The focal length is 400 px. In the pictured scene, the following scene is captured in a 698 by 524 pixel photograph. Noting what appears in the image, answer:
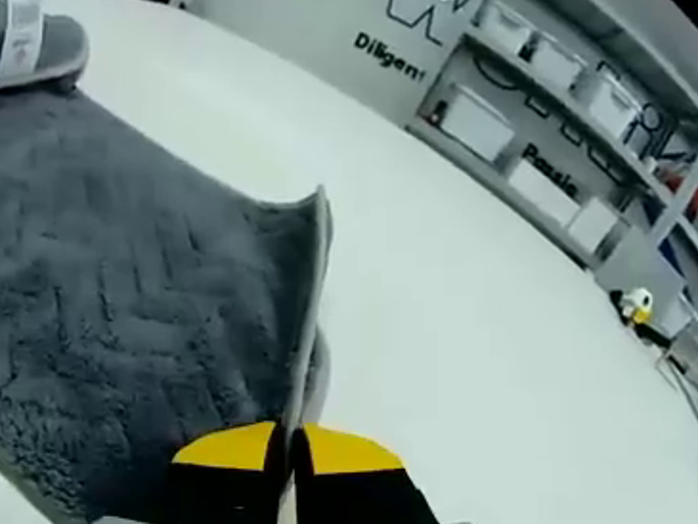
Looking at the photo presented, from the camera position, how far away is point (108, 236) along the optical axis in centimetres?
13.7

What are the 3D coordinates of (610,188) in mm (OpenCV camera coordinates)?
(1814, -456, 2311)

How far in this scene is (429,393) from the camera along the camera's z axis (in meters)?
0.20

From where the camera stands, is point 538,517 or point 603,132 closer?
point 538,517

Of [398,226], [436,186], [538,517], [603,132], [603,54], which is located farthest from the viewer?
[603,54]

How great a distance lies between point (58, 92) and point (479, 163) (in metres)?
2.04

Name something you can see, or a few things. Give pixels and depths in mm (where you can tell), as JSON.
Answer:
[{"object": "white label", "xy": [21, 29]}, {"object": "white bench", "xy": [484, 339], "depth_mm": 284}, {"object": "grey towel", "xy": [56, 282], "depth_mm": 108}]

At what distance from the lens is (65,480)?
70 mm

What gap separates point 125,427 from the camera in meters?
0.09

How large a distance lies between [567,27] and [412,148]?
221.3 centimetres

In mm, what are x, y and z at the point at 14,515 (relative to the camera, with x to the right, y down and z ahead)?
(-77, 65, 58)

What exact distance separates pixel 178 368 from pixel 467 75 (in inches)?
103.31

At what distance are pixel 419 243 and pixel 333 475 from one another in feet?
0.95

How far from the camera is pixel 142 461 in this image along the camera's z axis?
0.09m

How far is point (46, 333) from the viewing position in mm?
94

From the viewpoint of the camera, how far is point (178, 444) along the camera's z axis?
0.325ft

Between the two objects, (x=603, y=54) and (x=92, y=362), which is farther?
(x=603, y=54)

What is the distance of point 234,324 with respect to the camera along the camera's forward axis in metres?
0.14
